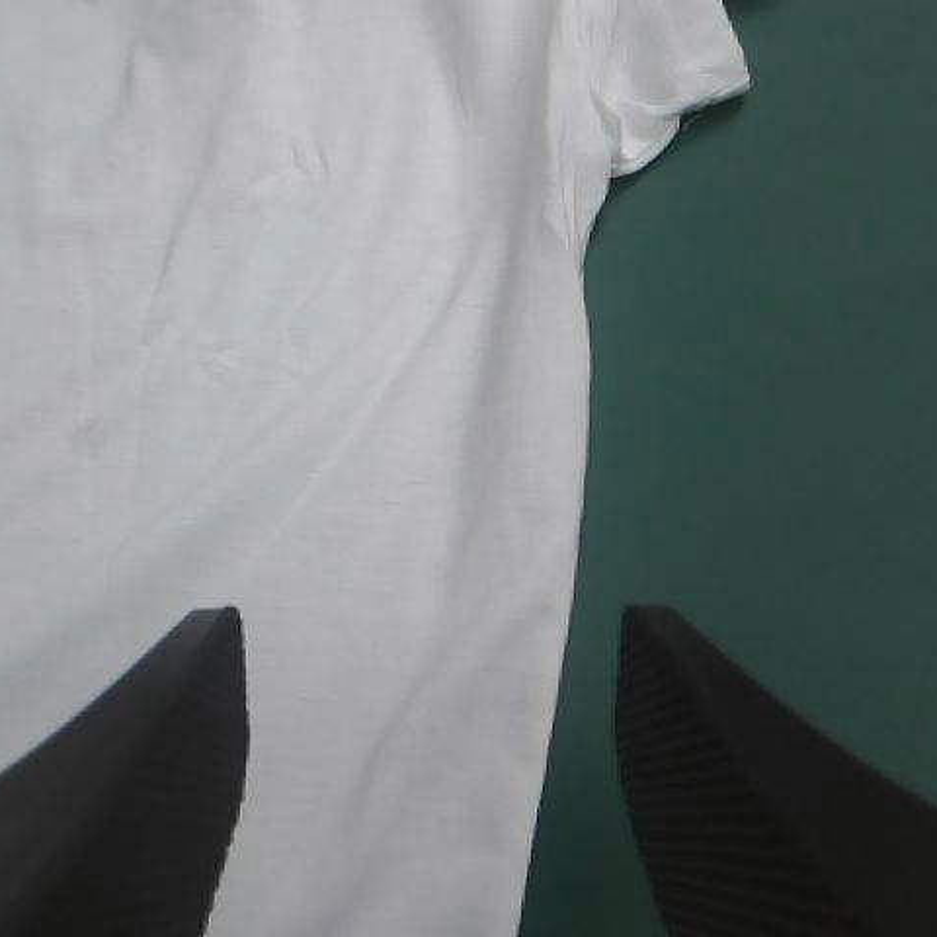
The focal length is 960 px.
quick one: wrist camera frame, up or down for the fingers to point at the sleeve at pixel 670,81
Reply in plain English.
Seen from the hand camera, aiming at the sleeve at pixel 670,81 calls for a shift up.
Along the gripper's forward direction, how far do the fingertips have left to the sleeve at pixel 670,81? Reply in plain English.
Measured along the approach axis, the fingertips are short of the sleeve at pixel 670,81 by 24.0 centimetres.
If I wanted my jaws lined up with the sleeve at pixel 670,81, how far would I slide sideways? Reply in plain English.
The lateral move that lines the hand up with the sleeve at pixel 670,81 is 8.4 centimetres to the right.
